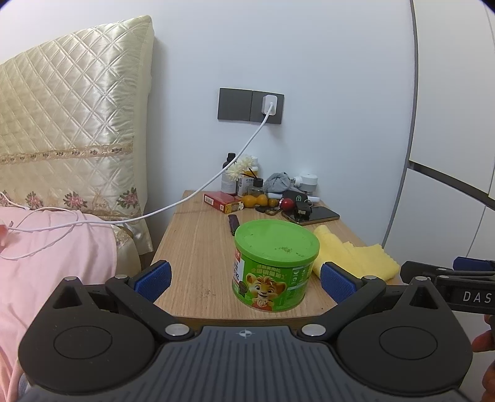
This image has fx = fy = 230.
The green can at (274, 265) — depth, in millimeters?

231 mm

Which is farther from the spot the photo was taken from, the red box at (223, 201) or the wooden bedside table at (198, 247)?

The red box

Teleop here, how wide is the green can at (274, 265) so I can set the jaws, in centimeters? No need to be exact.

9 cm

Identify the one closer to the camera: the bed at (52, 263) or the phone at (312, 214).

The bed

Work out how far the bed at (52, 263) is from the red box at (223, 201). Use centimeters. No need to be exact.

38 cm

